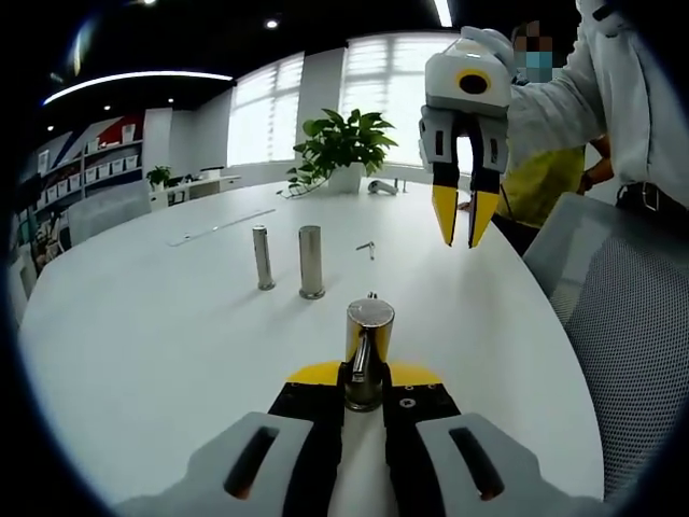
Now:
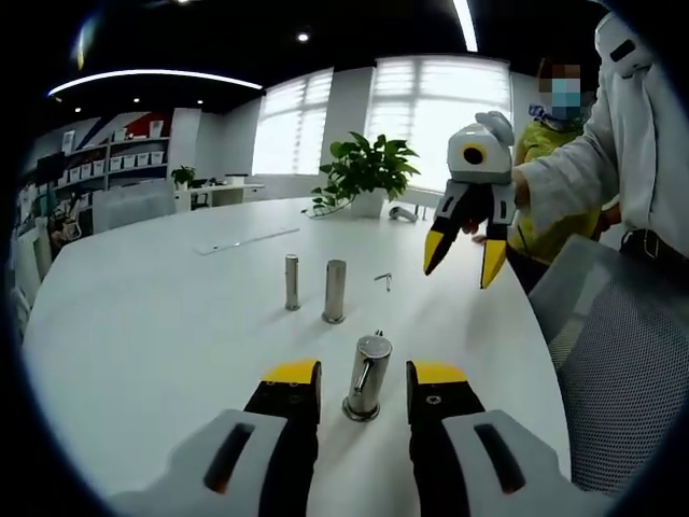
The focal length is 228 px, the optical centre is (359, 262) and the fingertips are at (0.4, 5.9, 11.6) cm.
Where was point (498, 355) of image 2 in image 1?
[502, 319]
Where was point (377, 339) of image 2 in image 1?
[372, 303]
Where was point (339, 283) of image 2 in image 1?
[314, 252]
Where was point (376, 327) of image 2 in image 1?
[367, 291]
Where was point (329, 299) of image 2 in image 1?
[305, 272]
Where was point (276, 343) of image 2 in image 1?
[251, 326]
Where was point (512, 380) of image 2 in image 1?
[522, 345]
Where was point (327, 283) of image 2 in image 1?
[301, 253]
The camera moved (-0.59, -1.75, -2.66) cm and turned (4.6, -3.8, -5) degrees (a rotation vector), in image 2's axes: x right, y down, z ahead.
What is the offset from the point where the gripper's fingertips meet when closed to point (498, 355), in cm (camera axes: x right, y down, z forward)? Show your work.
In image 1: (502, 319)
Lens distortion: too large to triangulate
Depth by eye ≈ 19.8 cm
Right of the camera ≈ 15.0 cm
Down from the camera ≈ 10.1 cm
Offset = (right, down, depth) - fingertips = (15.0, 10.1, 19.8) - (0.4, 5.9, 11.6) = (14.6, 4.2, 8.2) cm
Would closing now pinch that exact spot? no
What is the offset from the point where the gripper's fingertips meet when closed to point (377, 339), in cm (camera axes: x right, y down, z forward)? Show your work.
In image 1: (372, 303)
Lens distortion: too large to triangulate
Depth by eye ≈ 12.2 cm
Right of the camera ≈ 1.0 cm
Down from the camera ≈ 4.3 cm
Offset = (right, down, depth) - fingertips = (1.0, 4.3, 12.2) - (0.4, 5.9, 11.6) = (0.6, -1.6, 0.6) cm
Would closing now pinch that exact spot? maybe
